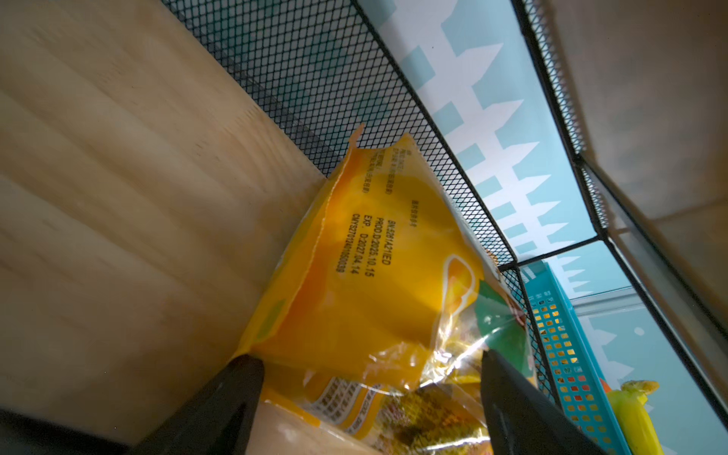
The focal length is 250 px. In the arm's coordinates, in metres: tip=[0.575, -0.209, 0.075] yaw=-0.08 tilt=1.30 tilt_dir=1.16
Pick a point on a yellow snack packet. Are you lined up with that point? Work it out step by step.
Yellow snack packet: pixel (370, 280)
Going straight down, the gripper lands at: (366, 366)
Error right in the picture ≈ -0.014 m
Error up in the picture ≈ 0.023 m
Picture right, in the arm's axes = (cos(yaw), sin(yaw)) = (cos(-0.08), sin(-0.08)) = (0.997, -0.080)
Picture up, in the arm's axes = (-sin(yaw), cos(yaw)) = (0.080, 0.997)
Move = error right * picture right + error up * picture up = -0.014 * (0.997, -0.080) + 0.023 * (0.080, 0.997) = (-0.012, 0.024) m
New position = tip + move = (0.575, -0.209) + (-0.012, 0.024) = (0.563, -0.185) m
Length of the move = sqrt((-0.012)^2 + 0.024^2) = 0.027 m
Lined up (within 0.02 m)? 0.027 >= 0.02, so no
